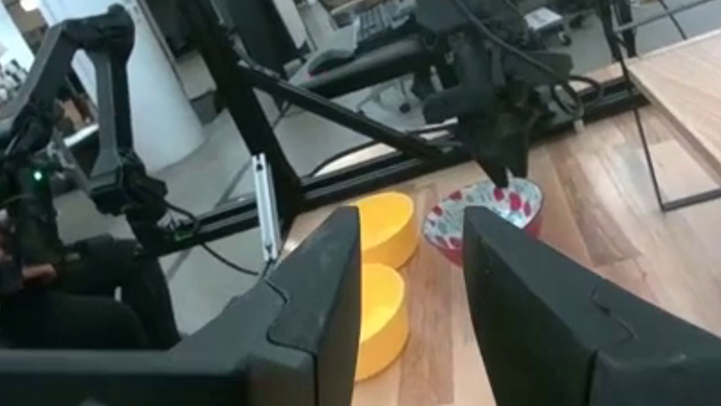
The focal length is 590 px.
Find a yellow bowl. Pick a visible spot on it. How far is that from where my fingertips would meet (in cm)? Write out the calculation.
Where the fingertips would meet: pixel (412, 227), depth ≈ 10.9 cm
Yellow bowl: pixel (383, 286), depth ≈ 53.7 cm
Forward = object depth - fingertip depth = 53.7 - 10.9 = 42.8 cm
Right of the fingertips ≈ 1.4 cm
Down from the fingertips ≈ 12.7 cm
Straight-line distance = sqrt(forward^2 + right^2 + down^2) = sqrt(42.8^2 + 1.4^2 + 12.7^2) = 44.7 cm
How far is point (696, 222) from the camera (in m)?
0.51
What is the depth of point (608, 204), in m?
0.58
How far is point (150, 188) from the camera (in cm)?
90.6
